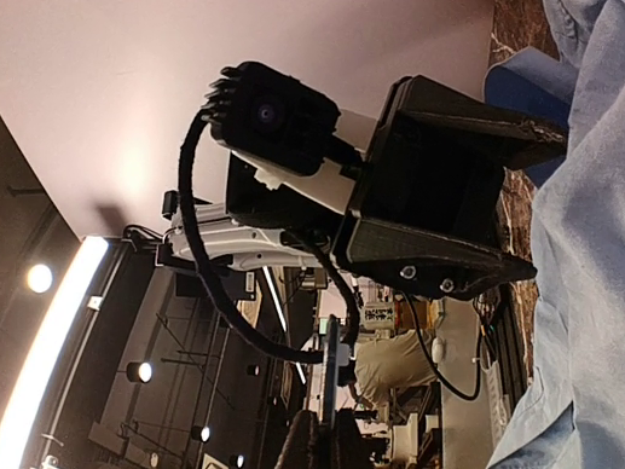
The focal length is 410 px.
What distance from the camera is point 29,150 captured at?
764 mm

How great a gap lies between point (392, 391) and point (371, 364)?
28.8cm

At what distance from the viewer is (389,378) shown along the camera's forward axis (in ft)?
9.041

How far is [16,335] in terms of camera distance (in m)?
2.086

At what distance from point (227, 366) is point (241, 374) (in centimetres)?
28.5

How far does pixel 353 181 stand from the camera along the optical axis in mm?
199

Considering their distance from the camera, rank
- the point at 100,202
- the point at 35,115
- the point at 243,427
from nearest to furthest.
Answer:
the point at 35,115 < the point at 100,202 < the point at 243,427

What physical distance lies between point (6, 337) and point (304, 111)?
8.825 ft

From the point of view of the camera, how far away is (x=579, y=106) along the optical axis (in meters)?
0.113

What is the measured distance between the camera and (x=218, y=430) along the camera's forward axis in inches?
179.64

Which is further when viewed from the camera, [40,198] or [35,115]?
[40,198]

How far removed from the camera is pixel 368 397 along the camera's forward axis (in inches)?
109.93

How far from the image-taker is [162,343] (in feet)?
14.373

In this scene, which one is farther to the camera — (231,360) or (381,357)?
(231,360)

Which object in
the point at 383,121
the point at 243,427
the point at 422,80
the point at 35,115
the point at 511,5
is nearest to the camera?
the point at 422,80

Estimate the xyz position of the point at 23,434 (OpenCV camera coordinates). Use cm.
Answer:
(-52.2, 36.7, 56.6)

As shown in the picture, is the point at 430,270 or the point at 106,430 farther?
the point at 106,430

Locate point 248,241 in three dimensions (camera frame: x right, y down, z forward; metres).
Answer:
(-0.063, 0.007, 0.406)

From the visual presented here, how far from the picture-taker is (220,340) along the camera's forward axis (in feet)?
17.174

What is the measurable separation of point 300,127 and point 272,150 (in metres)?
0.016

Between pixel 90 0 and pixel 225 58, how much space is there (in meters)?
0.248

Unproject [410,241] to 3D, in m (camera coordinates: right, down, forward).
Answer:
(0.037, 0.003, 0.156)

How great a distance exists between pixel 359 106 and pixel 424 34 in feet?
0.515
